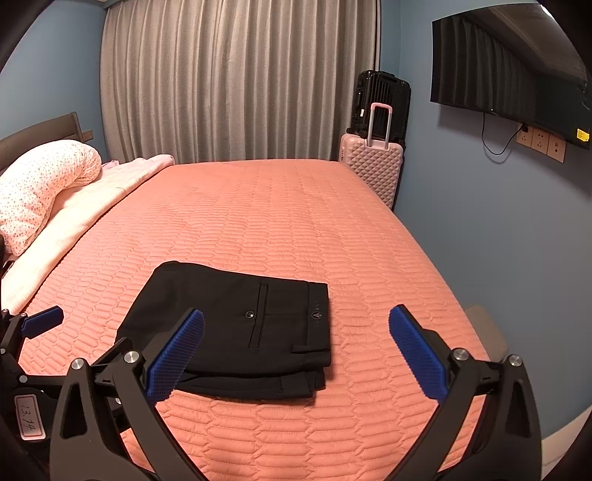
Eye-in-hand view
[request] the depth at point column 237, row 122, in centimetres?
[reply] 149.8 cm.
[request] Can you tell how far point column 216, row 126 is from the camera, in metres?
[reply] 1.483 m.
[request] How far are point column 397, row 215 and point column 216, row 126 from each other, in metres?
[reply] 1.501 m.
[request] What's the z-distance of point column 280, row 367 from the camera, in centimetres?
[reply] 31.7 cm.
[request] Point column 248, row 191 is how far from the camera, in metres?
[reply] 0.903 m.
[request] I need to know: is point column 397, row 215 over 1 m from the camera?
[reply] Yes.
